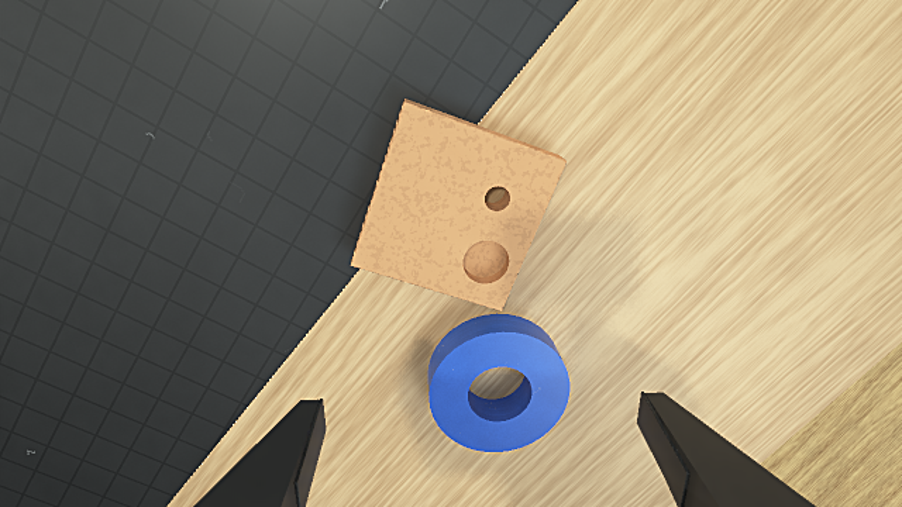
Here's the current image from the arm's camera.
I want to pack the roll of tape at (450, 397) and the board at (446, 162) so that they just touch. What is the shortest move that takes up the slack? about 0.3 in
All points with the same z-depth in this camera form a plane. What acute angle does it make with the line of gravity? about 69 degrees
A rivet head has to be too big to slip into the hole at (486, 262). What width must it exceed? about 0.8 in
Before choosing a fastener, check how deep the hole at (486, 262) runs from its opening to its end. about 0.3 in
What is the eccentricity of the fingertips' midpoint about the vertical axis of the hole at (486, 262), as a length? about 0.8 in
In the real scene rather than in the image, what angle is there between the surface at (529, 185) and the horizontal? about 0 degrees
